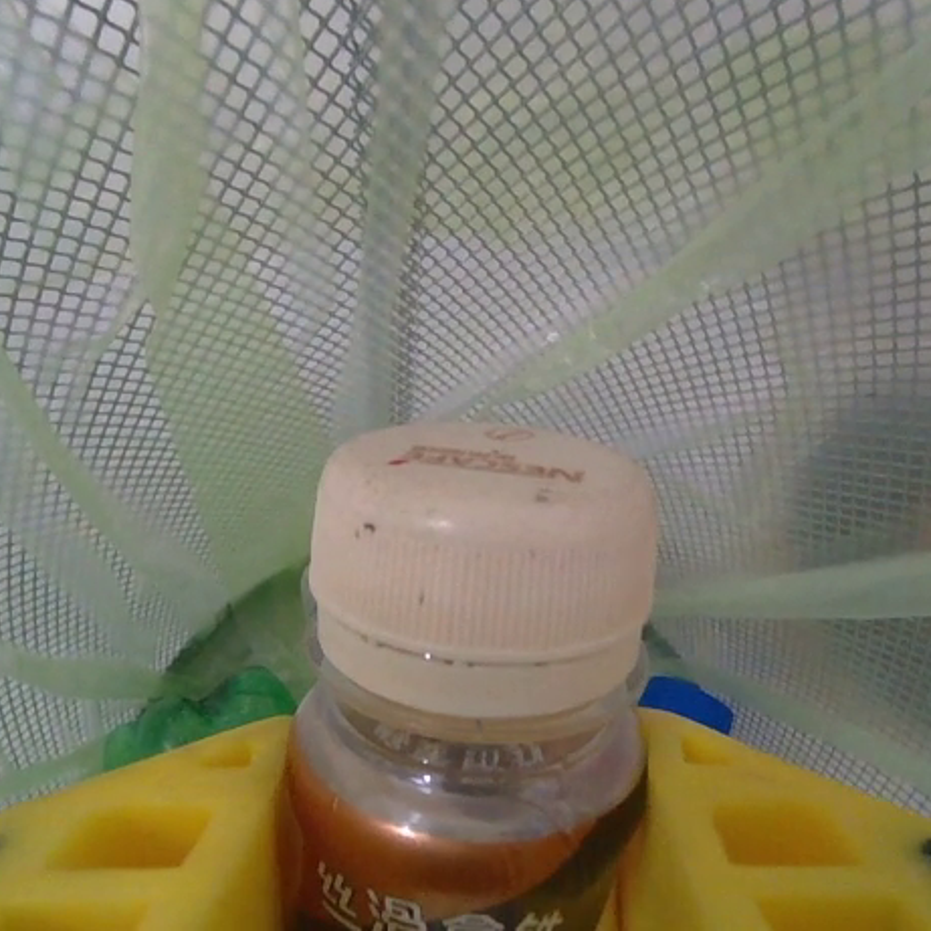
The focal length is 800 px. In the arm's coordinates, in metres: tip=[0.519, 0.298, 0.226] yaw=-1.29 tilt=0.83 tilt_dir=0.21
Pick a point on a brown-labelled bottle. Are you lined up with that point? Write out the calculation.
Brown-labelled bottle: pixel (475, 568)
Going straight down, the gripper lands at: (459, 759)
Offset right in the picture ≈ -0.002 m
Offset up in the picture ≈ 0.013 m
Picture right, in the arm's axes = (cos(yaw), sin(yaw)) = (cos(-1.29), sin(-1.29)) = (0.277, -0.961)
Picture up, in the arm's axes = (-sin(yaw), cos(yaw)) = (0.961, 0.277)
Move = offset right × picture right + offset up × picture up = -0.002 × (0.277, -0.961) + 0.013 × (0.961, 0.277) = (0.012, 0.006) m
New position = tip + move = (0.519, 0.298) + (0.012, 0.006) = (0.531, 0.304) m
Distance to move = √(0.012² + 0.006²) = 0.013 m
Lined up (within 0.02 m)? 0.013 < 0.02, so yes
